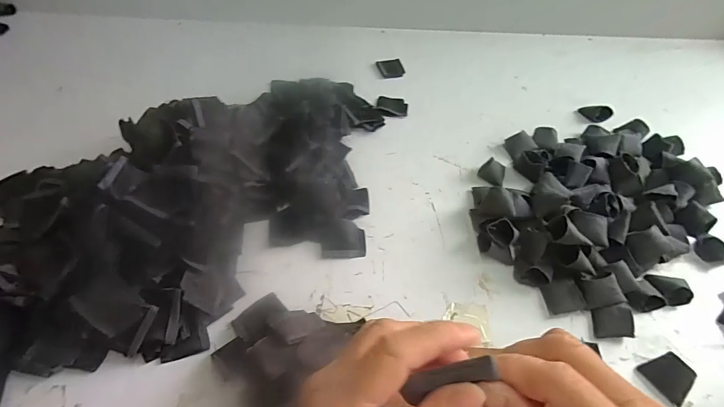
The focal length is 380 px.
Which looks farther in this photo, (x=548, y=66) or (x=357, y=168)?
(x=548, y=66)

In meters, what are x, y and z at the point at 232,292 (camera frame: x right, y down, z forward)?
(-0.144, 0.100, 0.420)

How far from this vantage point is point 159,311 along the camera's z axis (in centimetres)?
37.1

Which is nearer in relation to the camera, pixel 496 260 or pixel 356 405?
pixel 356 405

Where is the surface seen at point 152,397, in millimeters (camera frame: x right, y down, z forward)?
(-204, 189, 367)

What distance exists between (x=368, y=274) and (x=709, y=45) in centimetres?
92.7

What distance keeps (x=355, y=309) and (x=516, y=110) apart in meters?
0.466

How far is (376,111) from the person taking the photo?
0.636 m

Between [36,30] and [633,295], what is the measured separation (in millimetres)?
1119

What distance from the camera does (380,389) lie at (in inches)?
5.91

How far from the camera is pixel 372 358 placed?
0.503 feet

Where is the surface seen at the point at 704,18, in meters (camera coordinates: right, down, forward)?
(0.912, -0.492, 1.004)

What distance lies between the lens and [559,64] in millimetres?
744

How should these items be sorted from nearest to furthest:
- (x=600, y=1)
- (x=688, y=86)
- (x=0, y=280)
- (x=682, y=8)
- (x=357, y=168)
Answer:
(x=0, y=280) → (x=357, y=168) → (x=688, y=86) → (x=682, y=8) → (x=600, y=1)

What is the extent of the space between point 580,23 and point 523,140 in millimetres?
961

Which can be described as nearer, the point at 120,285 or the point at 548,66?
the point at 120,285

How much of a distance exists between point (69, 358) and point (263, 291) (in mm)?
190

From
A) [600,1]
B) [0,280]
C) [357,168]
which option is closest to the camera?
[0,280]

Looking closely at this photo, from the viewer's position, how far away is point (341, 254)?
1.524ft

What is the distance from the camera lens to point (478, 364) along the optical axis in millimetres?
156

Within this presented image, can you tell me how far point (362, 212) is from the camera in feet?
1.642

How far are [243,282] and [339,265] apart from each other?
0.368 feet

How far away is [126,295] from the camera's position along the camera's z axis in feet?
1.189
